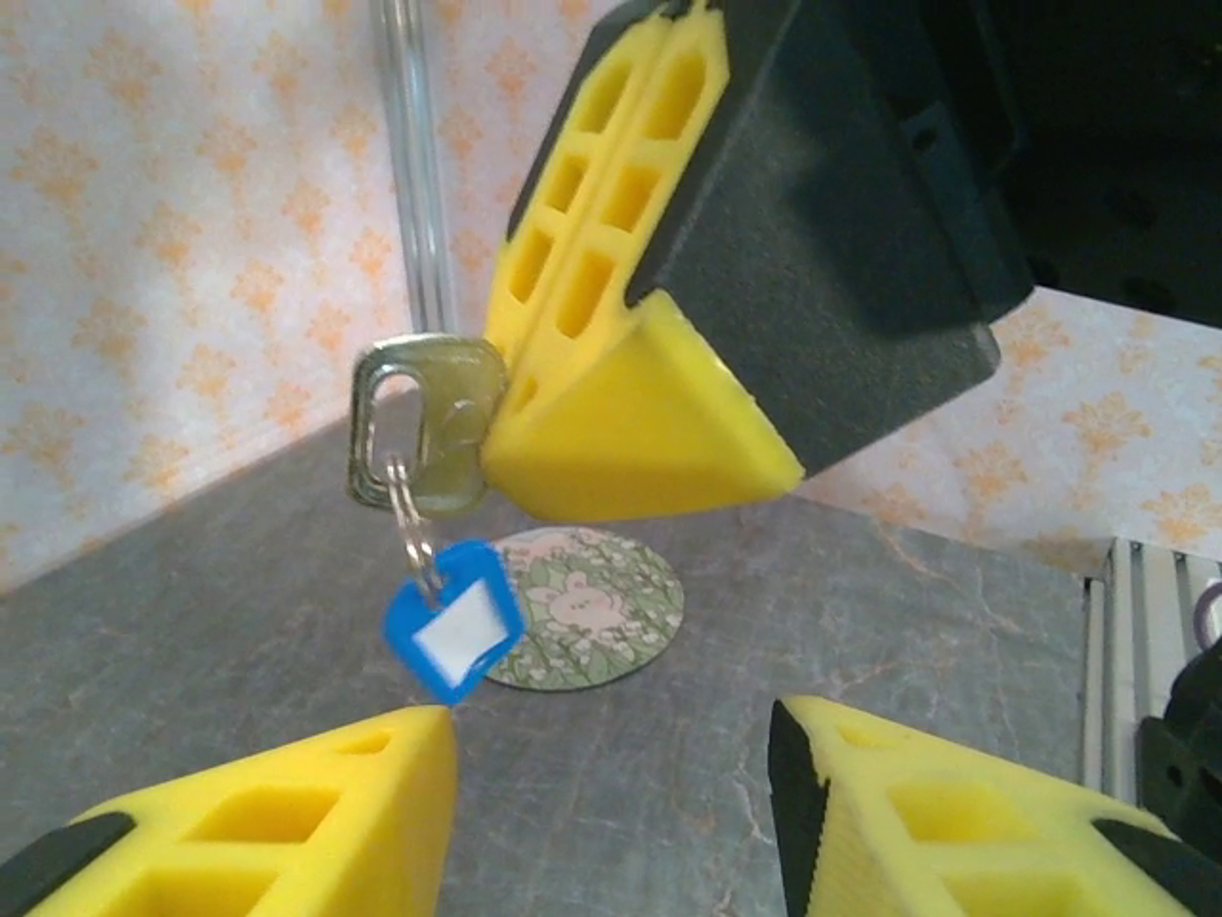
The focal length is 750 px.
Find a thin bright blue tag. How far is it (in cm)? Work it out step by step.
Location: (451, 640)
Edges: (409, 666), (505, 570)
Apparent size = √((505 - 409)² + (666 - 570)²) = 136 px
Physical size ≈ 1.9 cm
Distance = focal length · physical size / apparent size = 750 · 1.9 / 136 = 10.5 cm
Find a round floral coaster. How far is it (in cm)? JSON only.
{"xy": [600, 597], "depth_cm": 55.5}
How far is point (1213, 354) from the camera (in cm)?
54.0
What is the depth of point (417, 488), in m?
0.10
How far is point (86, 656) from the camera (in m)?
0.51
